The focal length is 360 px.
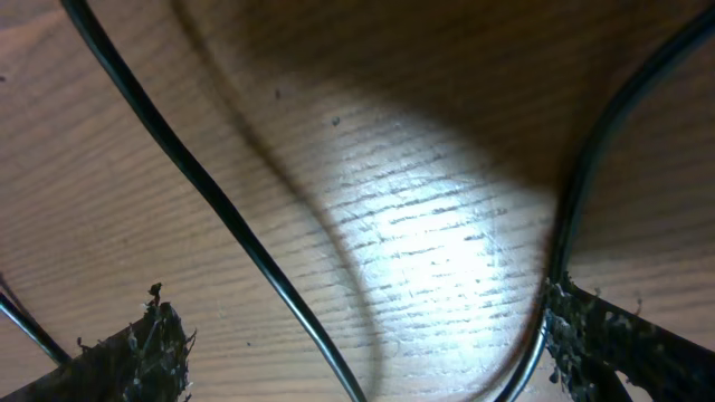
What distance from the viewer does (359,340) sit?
5.30 inches

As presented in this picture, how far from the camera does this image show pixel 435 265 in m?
0.113

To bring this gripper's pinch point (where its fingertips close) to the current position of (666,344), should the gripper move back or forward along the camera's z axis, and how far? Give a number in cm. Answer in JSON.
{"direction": "back", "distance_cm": 3.4}

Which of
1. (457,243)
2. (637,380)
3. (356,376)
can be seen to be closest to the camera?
(637,380)

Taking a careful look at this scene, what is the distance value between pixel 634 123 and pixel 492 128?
0.031m

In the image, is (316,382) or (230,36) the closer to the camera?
(230,36)

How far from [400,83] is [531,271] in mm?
67

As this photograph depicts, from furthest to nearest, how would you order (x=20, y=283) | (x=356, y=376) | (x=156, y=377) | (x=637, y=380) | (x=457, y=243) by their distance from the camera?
1. (x=20, y=283)
2. (x=356, y=376)
3. (x=457, y=243)
4. (x=156, y=377)
5. (x=637, y=380)

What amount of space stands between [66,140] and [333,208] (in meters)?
0.097

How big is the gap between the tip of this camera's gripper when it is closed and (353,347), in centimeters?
4.7

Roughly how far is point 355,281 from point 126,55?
0.099m

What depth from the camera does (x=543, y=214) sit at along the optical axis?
9.9 centimetres

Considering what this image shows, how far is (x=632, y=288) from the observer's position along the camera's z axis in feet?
0.335

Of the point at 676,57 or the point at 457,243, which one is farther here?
the point at 457,243

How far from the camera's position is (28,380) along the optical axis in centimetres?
20.8

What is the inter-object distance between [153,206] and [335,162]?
0.233 ft

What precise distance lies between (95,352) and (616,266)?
128 mm

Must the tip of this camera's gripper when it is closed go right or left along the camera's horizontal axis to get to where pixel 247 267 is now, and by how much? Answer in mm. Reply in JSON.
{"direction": "left", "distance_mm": 38}

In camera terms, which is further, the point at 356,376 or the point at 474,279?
the point at 356,376

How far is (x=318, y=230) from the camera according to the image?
0.384 feet

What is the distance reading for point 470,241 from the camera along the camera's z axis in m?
0.107

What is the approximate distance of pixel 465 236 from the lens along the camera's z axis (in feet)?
0.349

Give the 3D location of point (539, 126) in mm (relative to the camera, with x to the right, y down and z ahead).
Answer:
(46, -18, 89)

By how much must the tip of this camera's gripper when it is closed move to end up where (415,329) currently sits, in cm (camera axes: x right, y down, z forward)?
(2.1, 1.1, 3.1)

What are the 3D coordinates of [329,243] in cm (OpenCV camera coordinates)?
(-0.8, 1.5, 11.9)

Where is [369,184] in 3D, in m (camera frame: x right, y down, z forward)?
(0.004, -0.004, 0.106)

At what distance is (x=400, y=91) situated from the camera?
93 millimetres
